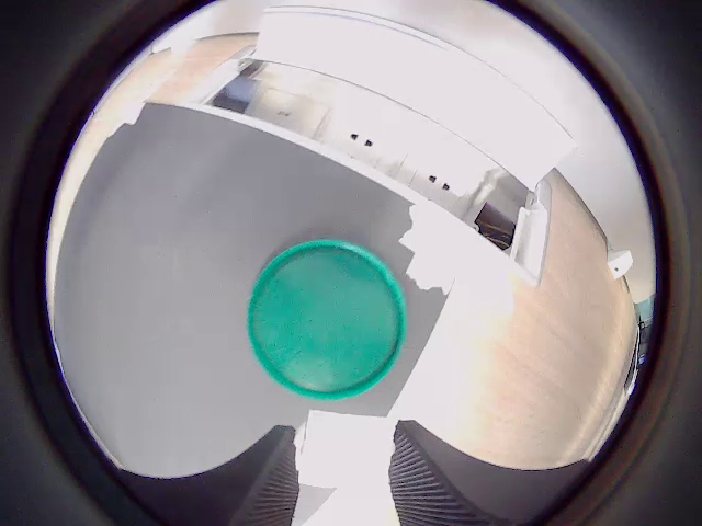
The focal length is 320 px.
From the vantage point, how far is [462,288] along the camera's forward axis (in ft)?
0.603

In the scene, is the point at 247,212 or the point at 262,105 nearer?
the point at 247,212

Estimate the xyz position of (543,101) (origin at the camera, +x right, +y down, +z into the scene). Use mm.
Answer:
(152, -137, 144)

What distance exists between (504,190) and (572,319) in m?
0.135

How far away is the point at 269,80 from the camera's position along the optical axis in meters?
0.221

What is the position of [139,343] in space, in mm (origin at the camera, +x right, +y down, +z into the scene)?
(-142, 48, 144)

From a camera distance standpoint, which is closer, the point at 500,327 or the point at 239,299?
the point at 239,299

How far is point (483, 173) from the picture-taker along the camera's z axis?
8.94 inches

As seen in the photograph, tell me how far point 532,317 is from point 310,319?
158 mm

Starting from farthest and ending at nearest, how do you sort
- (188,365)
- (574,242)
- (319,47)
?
1. (574,242)
2. (319,47)
3. (188,365)

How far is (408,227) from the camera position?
7.26 inches

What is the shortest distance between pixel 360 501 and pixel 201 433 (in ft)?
0.379

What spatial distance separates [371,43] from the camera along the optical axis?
173 mm

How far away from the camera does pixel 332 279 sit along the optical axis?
6.69 inches

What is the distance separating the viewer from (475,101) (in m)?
0.187

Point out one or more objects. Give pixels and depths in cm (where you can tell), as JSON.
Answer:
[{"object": "small white terminal", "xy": [332, 447]}, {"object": "green lid", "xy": [326, 319], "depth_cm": 16.6}]

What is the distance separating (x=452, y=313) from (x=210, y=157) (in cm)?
18.9

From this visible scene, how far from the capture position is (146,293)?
0.151m
